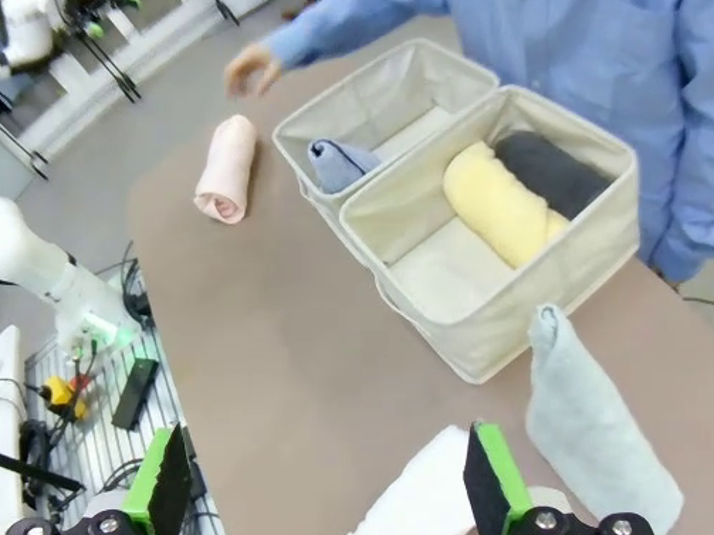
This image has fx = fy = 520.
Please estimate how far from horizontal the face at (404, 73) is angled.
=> around 86°
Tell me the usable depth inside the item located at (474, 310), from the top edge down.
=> around 136mm
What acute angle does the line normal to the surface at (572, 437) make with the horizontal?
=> around 14°
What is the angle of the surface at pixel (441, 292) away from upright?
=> around 88°
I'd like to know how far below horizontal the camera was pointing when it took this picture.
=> around 48°
